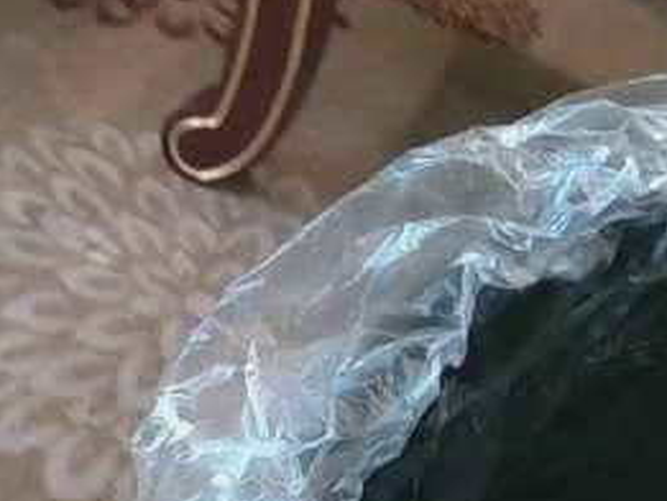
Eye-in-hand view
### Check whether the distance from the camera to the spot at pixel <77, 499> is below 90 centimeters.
yes

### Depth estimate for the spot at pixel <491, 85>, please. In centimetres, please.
around 129.4 centimeters

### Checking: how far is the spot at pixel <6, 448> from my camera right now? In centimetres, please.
around 59.1 centimeters

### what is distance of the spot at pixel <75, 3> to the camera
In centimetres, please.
around 103.1 centimeters

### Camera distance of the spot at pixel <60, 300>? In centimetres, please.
around 70.7 centimeters

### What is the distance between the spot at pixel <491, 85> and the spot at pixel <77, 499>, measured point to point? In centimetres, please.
around 86.0 centimeters

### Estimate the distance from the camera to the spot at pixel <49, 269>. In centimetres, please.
around 72.8 centimeters

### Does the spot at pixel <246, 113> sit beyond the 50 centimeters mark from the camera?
yes

